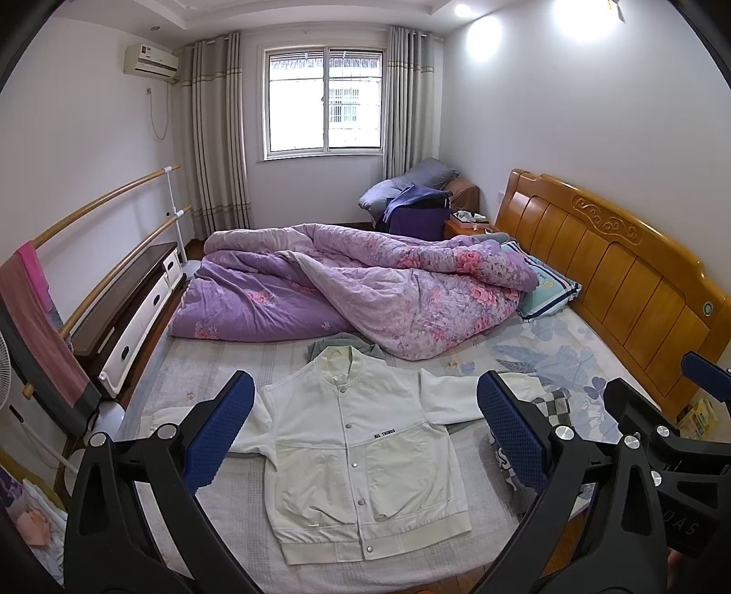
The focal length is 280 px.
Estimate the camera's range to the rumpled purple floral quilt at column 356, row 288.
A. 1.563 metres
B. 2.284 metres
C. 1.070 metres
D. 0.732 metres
C. 1.070 metres

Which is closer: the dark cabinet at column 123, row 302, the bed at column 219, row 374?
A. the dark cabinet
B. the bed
B. the bed

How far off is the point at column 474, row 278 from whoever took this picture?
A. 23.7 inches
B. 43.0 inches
B. 43.0 inches

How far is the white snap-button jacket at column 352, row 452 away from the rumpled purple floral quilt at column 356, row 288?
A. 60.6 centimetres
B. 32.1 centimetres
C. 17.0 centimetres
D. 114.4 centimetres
A. 60.6 centimetres

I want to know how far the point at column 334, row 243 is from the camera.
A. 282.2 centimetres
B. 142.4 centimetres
B. 142.4 centimetres

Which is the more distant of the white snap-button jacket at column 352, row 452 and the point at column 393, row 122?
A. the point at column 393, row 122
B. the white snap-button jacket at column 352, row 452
A. the point at column 393, row 122

